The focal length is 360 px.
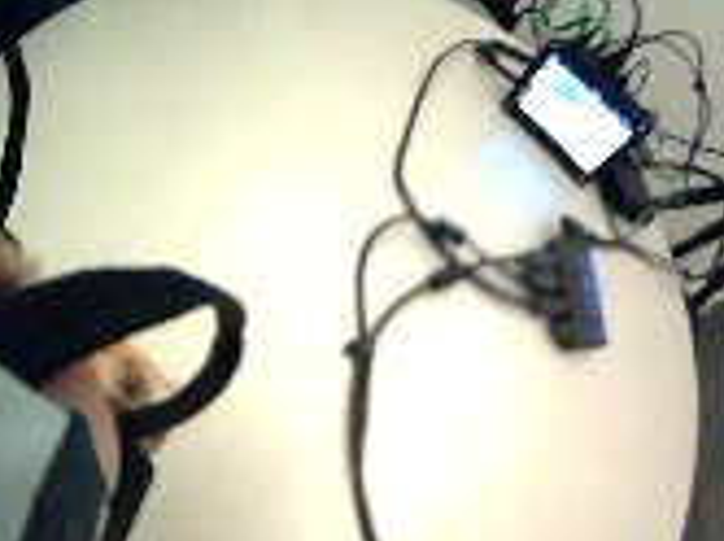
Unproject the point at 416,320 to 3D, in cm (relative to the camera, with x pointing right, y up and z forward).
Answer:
(3.4, -3.1, 22.3)

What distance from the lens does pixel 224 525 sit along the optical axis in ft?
0.452

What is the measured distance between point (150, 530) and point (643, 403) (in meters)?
0.386

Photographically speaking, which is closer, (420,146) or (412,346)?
(412,346)

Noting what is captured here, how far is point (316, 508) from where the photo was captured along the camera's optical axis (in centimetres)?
15.5

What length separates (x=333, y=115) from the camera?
0.283m

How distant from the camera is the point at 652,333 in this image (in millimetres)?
286

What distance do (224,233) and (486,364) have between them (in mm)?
188

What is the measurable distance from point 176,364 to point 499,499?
206 mm

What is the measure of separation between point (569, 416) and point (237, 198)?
0.279 metres

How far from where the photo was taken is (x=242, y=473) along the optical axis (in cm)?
15.6

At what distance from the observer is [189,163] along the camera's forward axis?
23.1 centimetres

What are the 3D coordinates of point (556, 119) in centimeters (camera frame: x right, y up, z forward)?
(20.2, 17.5, 33.5)

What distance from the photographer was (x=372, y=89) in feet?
1.024

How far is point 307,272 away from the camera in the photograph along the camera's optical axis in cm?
21.7

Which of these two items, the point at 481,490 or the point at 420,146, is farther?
the point at 420,146

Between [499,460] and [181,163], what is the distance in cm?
29.2

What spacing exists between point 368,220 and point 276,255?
68 mm

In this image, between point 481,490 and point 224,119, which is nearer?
point 481,490

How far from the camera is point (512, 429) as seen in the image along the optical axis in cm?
20.3

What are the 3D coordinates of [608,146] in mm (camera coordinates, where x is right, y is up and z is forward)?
(251, 147, 308)
